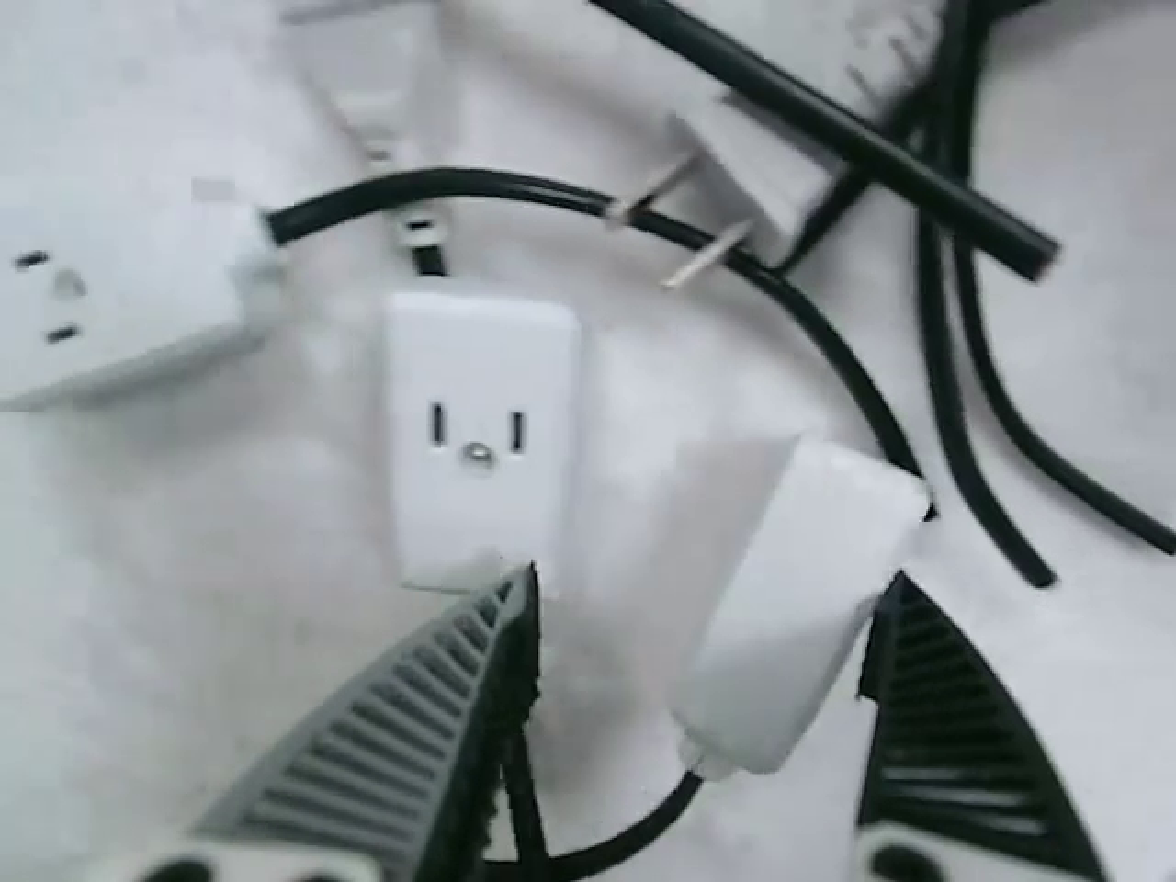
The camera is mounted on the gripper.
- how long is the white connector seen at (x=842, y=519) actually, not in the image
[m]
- 0.059 metres
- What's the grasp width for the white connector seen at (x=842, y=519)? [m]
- 0.020 metres
